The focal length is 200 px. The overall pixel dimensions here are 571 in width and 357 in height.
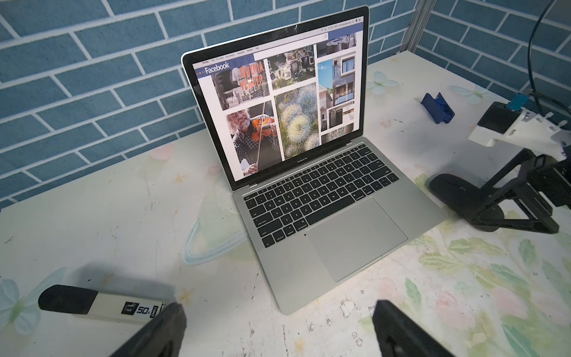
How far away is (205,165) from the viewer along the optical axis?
0.427m

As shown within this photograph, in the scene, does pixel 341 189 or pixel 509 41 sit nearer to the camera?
pixel 341 189

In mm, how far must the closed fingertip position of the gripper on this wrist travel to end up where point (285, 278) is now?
212

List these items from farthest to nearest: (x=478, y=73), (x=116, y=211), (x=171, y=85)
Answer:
1. (x=478, y=73)
2. (x=171, y=85)
3. (x=116, y=211)

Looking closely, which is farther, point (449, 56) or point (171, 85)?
point (449, 56)

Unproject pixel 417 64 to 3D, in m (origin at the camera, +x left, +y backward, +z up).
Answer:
(-0.422, -0.609, 0.363)

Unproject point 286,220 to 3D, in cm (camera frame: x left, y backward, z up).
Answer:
(-1.3, -34.1, -4.6)

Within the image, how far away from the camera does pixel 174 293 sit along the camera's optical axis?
0.970 ft

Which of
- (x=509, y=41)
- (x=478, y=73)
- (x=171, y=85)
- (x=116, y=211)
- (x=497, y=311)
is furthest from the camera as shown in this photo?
(x=478, y=73)

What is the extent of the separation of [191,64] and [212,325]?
32.7 cm

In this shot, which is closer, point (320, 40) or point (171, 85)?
point (320, 40)

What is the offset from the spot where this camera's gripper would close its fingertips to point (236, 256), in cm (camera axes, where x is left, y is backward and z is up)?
(6.8, -22.5, -4.8)

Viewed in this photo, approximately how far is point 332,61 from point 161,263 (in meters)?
0.414

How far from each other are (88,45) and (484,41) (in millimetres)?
878

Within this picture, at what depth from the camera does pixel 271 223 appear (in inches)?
13.36

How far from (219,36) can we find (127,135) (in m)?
0.275

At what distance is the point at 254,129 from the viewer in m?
0.333

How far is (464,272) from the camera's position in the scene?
0.295 m

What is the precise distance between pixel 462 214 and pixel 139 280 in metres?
0.527

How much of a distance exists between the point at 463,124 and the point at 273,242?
0.507 metres

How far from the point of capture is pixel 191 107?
1.507ft

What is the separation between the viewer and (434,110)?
0.464 metres

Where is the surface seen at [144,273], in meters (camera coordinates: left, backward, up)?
(0.210, -0.313, -0.120)

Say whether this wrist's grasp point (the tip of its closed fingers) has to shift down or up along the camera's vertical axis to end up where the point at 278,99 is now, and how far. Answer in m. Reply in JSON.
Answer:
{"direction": "up", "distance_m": 0.189}

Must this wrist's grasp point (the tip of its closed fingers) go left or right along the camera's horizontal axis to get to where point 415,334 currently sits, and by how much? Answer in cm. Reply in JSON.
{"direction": "right", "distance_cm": 4.7}

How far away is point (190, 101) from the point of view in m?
0.447

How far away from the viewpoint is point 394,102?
0.510m
